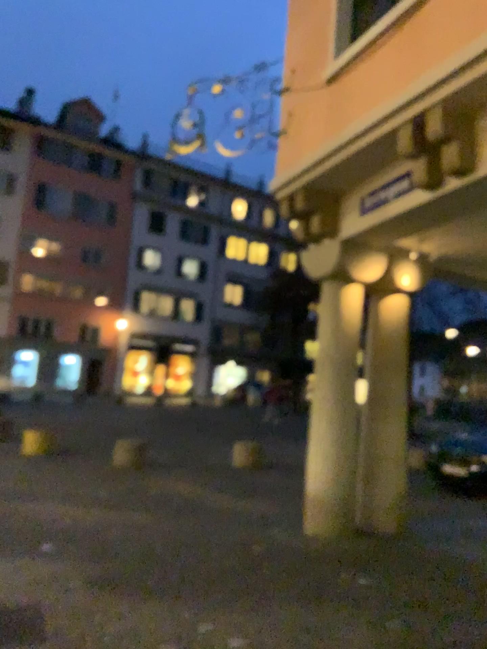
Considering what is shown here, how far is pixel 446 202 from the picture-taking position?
440 centimetres

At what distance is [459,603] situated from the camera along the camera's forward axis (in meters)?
3.87

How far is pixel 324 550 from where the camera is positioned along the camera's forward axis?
4891 millimetres

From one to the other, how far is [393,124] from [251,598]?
3.51 meters

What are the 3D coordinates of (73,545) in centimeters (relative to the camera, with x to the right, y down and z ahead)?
(-134, 181, 439)

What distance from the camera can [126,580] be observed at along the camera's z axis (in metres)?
3.70

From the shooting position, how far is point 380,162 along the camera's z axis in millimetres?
4777

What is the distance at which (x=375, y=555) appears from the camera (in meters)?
4.93

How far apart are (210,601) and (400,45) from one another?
4247mm

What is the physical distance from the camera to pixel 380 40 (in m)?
4.59

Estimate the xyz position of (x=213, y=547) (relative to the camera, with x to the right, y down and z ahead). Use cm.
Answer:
(-24, 189, 454)

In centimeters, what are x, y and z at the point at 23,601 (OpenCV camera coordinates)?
(-132, 171, 333)

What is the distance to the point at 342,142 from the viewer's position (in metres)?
4.92

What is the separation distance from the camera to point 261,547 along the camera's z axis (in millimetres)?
4688
